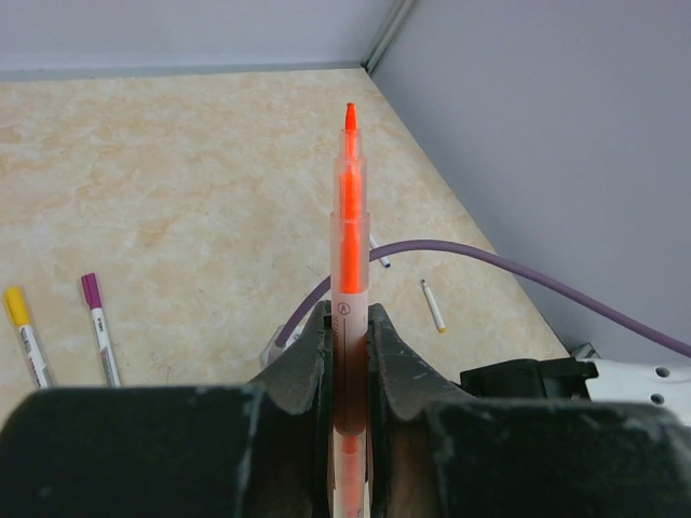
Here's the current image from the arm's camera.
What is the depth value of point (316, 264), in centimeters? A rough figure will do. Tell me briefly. The distance from the camera to point (316, 264) is 59 cm.
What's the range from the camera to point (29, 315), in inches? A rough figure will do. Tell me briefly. Point (29, 315) lies at roughly 16 in from the camera.
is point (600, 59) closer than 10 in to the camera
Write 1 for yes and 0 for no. 0
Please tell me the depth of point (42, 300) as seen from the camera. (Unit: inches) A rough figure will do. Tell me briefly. In camera coordinates, point (42, 300) has a depth of 16 in.
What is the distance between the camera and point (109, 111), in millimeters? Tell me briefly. Point (109, 111) lies at roughly 556 mm from the camera.
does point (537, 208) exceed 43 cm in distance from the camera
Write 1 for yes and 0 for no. 1
